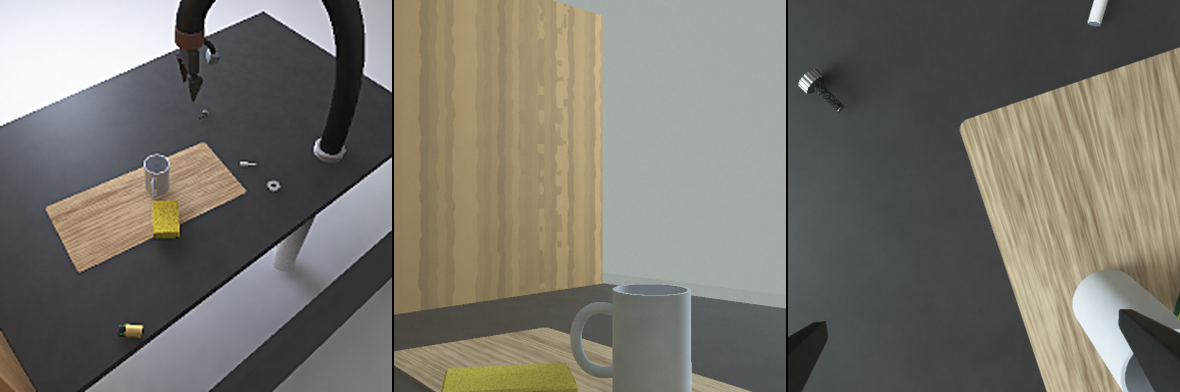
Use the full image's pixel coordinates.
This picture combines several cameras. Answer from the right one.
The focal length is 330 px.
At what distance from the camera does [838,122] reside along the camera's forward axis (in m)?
0.269

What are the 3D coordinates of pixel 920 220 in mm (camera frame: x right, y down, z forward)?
(-58, 22, 293)

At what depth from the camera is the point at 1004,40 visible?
26.7 centimetres

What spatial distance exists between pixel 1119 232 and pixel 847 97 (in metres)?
0.271

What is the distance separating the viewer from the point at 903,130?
0.275 meters

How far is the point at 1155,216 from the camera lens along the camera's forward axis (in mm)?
312

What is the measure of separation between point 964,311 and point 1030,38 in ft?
0.833

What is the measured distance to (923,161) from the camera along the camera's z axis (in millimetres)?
282

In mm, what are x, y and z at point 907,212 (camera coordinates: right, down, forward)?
(-69, 15, 291)

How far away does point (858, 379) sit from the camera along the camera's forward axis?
32.3 centimetres

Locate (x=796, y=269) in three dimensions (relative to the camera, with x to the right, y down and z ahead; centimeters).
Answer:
(-17.1, 6.6, 29.3)

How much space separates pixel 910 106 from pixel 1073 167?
0.500 ft

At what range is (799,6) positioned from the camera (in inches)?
9.73

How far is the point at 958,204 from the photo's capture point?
293mm

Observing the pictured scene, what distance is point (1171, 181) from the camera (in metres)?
0.305
